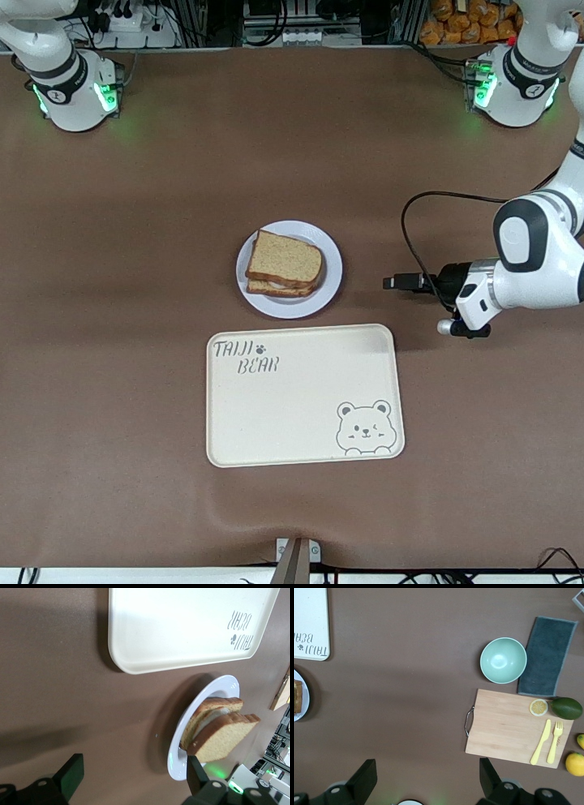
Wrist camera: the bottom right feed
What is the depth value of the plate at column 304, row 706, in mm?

612 mm

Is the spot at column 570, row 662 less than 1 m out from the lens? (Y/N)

Y

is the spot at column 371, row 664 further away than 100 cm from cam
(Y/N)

N

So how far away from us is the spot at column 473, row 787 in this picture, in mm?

665 mm

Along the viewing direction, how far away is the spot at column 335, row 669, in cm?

60.7 cm

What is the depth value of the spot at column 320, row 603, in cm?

56.0 cm

